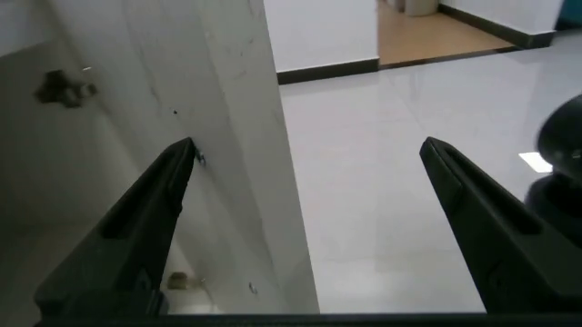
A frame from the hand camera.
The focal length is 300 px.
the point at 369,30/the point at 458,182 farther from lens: point at 369,30
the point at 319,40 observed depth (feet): 4.9
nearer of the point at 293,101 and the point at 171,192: point at 171,192
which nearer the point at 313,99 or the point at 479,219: point at 479,219
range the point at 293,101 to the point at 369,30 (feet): 2.1
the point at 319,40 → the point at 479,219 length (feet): 5.1
